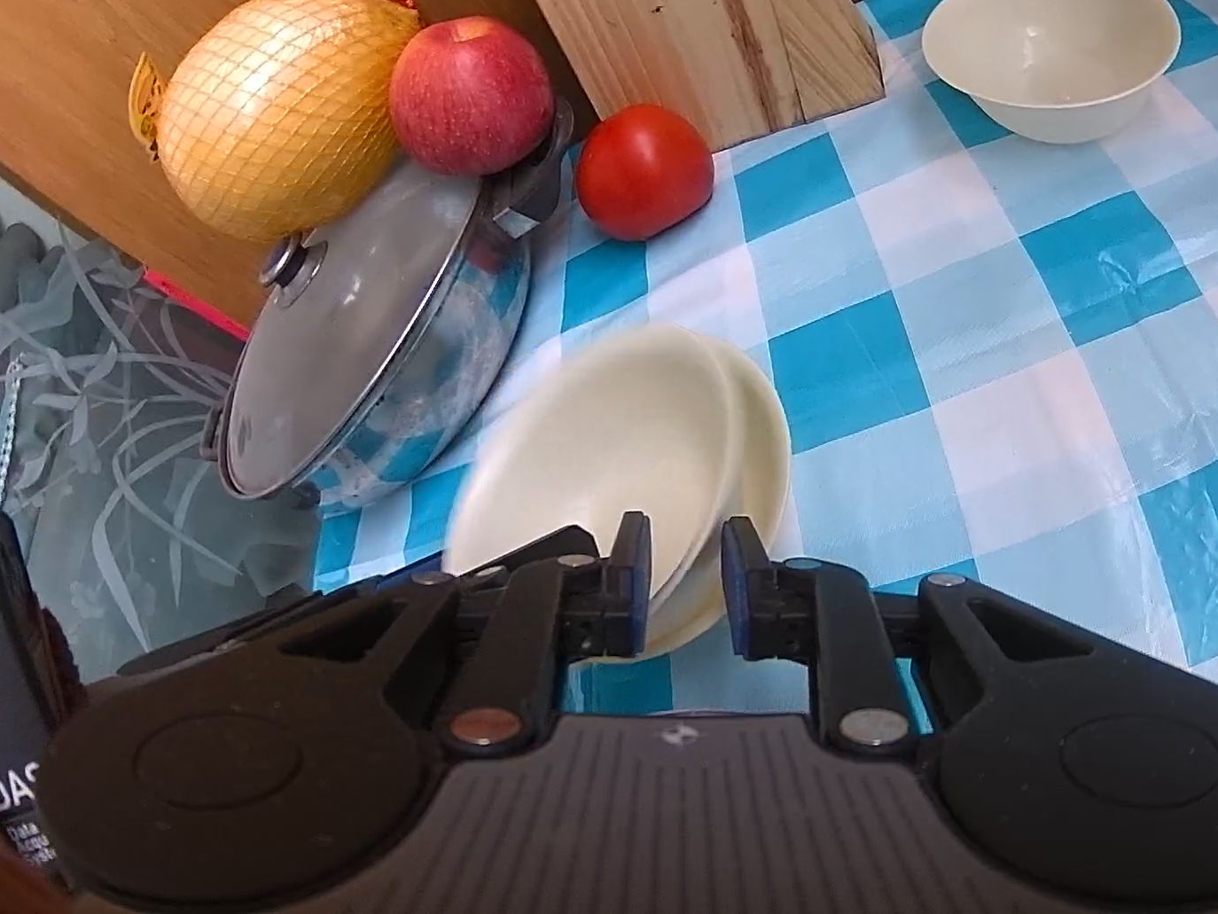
- width (the tomato) (millimetres): 68
